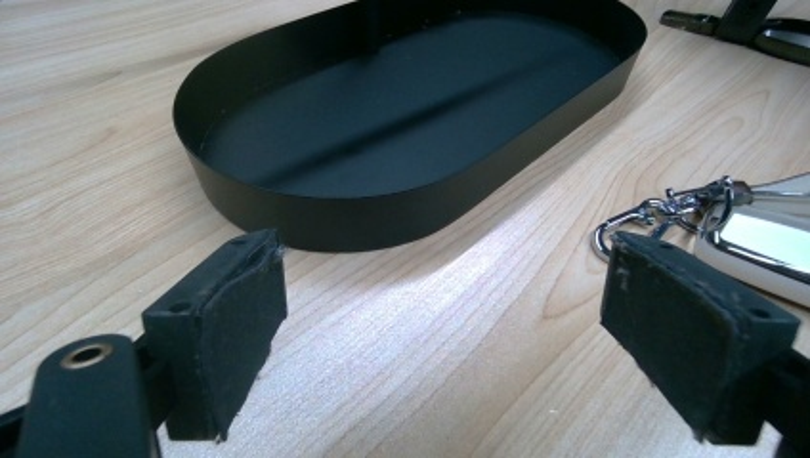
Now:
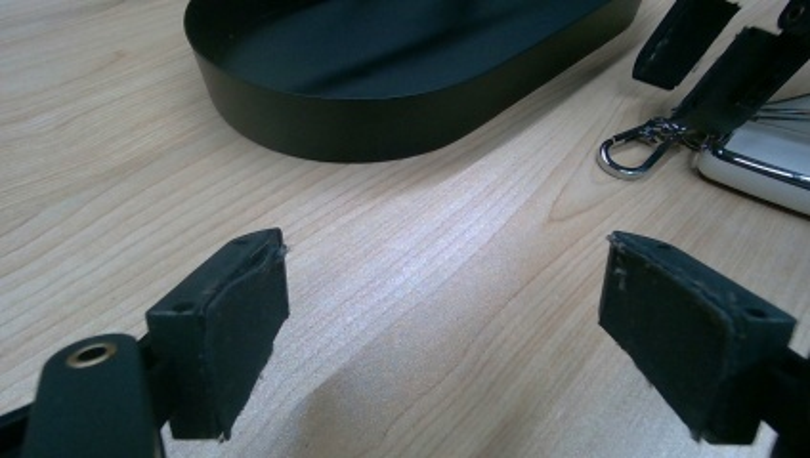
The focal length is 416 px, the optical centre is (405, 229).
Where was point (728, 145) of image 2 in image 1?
[723, 233]
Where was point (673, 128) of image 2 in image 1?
[669, 209]
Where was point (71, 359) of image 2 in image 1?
on the gripper
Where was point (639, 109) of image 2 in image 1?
[633, 186]
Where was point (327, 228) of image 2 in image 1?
[313, 329]
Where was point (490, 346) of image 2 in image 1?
out of view
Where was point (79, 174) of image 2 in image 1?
[59, 268]
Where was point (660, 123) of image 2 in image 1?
[655, 203]
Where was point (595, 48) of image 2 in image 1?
[587, 119]
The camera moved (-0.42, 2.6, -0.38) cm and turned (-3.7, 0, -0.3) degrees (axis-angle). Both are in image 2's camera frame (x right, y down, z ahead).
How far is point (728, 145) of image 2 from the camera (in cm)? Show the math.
In image 1: (723, 233)
Lens distortion: small
With the camera's turn undone = (723, 233) rotated by (3.7, 0, 0.3) degrees = (723, 208)
Shift in y = 208 - 145 = 63 px
Pixels from centre = 208 - 229 = -21 px
Depth = (focal length * move down - pixels from centre * move ahead) / shift = (416 * 2.6 - (-21) * (-0.38)) / 63 = (1081.6 - 7.98) / 63 = 1073.62 / 63 = 17.0 cm
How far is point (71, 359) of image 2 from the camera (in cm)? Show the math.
In image 1: it moves with the camera, so can't triangulate
Estimated depth: about 5.8 cm
